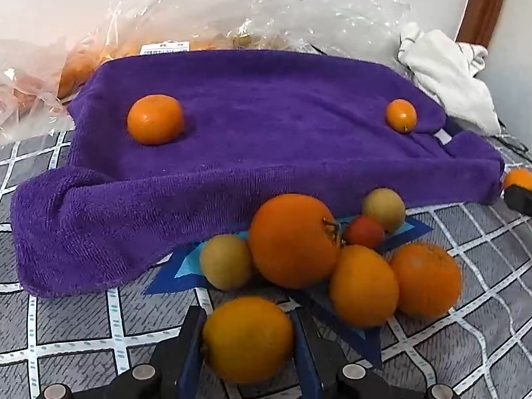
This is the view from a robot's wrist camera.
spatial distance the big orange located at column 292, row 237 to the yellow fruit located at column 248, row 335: 4.3 centimeters
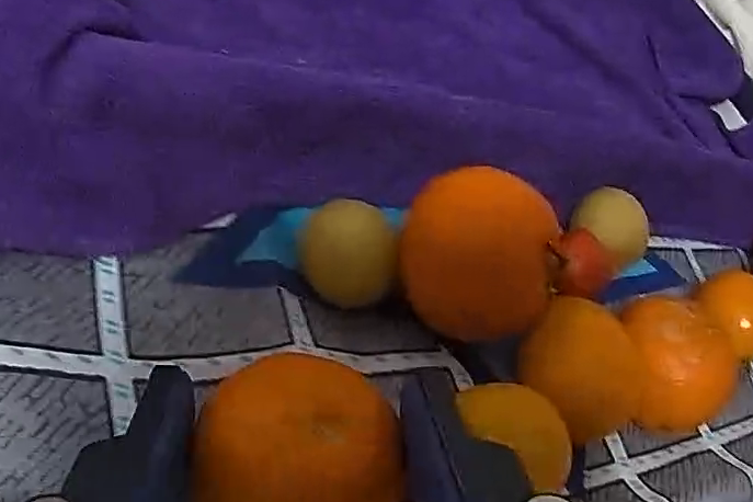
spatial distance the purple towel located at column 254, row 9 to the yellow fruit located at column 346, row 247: 10.8 centimeters
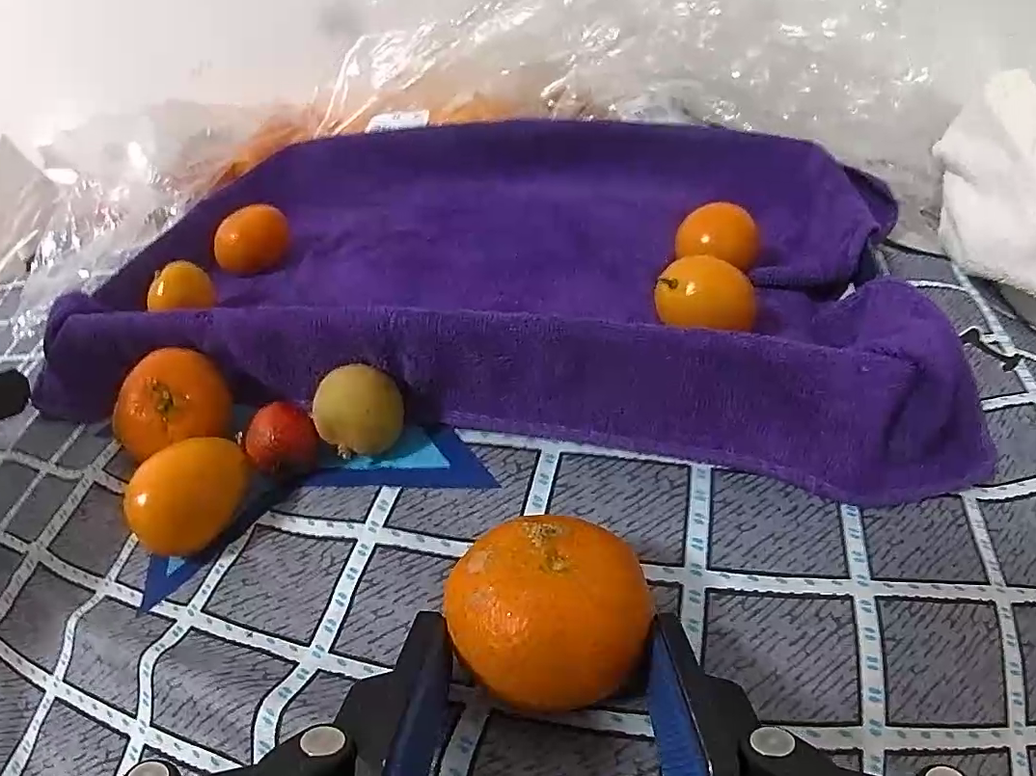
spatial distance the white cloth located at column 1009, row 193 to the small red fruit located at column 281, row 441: 31.7 centimeters
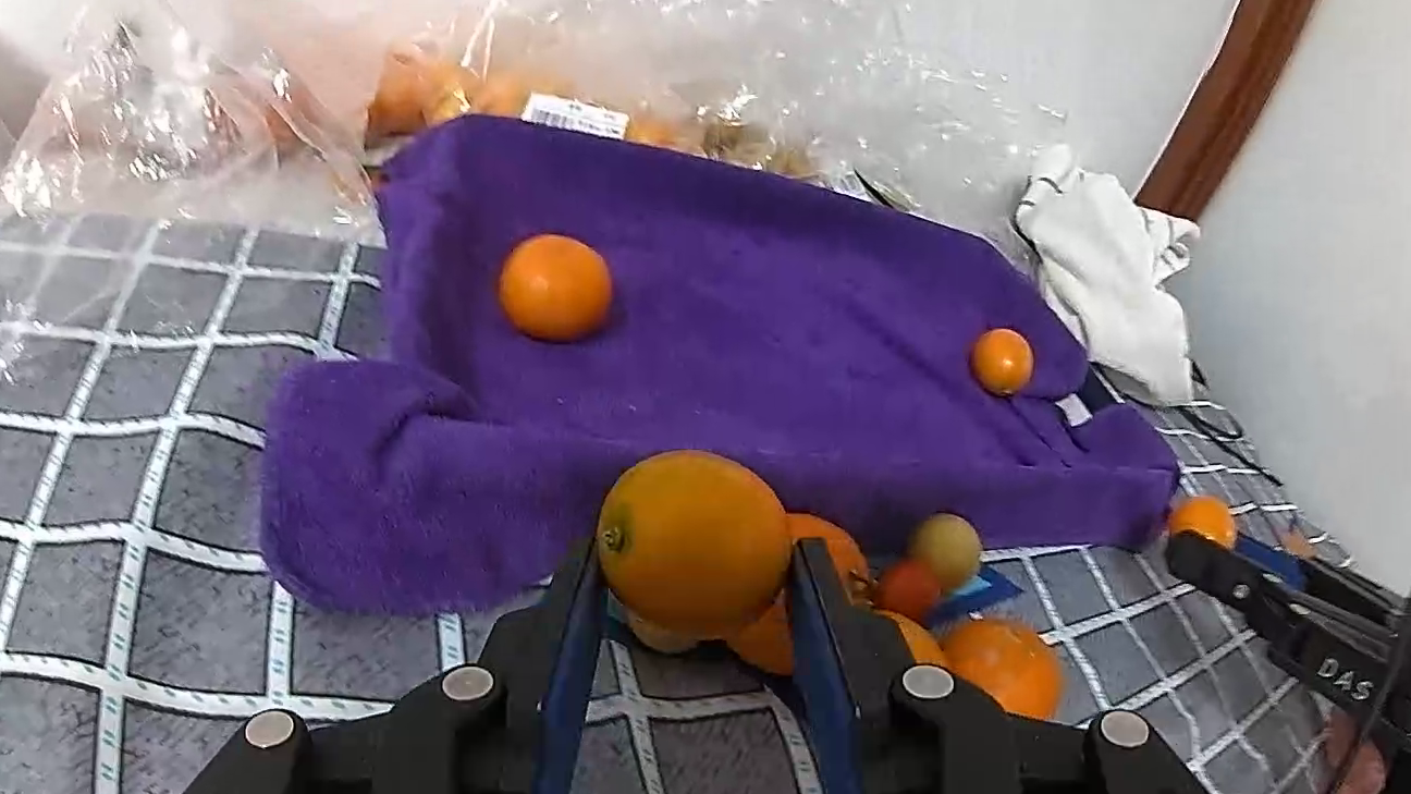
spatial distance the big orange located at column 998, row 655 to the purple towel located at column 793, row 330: 17.3 centimeters
